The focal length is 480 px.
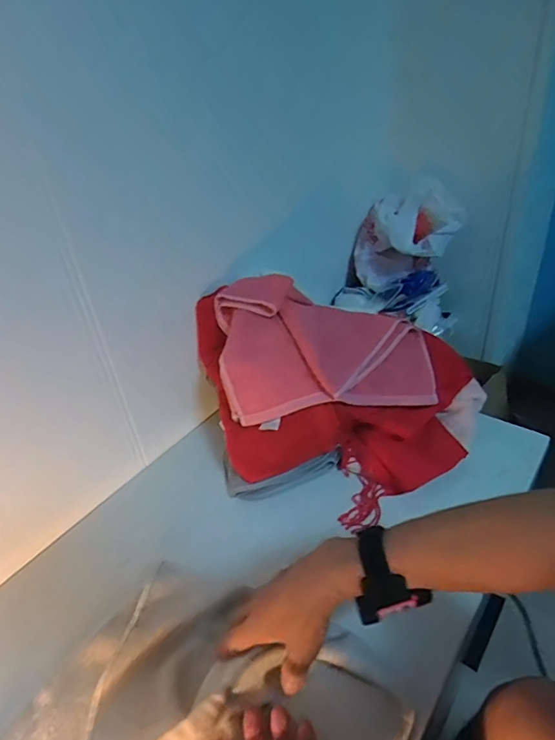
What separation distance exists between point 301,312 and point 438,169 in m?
0.49

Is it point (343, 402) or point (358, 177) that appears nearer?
point (343, 402)

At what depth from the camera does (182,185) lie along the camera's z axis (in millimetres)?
1187

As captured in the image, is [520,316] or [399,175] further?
[520,316]

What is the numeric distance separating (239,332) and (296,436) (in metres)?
0.17

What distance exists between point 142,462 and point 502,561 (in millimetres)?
568

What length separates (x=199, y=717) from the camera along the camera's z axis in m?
0.43

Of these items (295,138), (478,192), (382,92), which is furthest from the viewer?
(295,138)

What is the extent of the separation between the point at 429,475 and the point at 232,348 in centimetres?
34.0

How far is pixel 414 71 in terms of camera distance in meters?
0.72

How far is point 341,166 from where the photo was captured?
3.569ft

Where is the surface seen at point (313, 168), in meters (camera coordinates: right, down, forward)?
(0.085, -0.471, 1.115)

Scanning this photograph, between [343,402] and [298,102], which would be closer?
[343,402]

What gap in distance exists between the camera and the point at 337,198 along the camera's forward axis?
112.8 cm

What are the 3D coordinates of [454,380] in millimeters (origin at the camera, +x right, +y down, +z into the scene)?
(283, 17, 759)

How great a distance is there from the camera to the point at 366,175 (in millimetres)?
1082

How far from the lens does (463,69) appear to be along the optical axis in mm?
612

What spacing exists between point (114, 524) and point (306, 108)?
892 mm

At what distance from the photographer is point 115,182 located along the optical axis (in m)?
1.06

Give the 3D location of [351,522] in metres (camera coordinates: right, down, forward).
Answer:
(0.101, 0.208, 0.648)

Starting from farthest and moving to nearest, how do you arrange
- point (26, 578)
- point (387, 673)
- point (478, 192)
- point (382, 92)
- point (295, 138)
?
point (295, 138) → point (478, 192) → point (382, 92) → point (26, 578) → point (387, 673)

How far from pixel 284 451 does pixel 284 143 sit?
0.77m

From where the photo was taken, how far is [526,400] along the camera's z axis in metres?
1.40
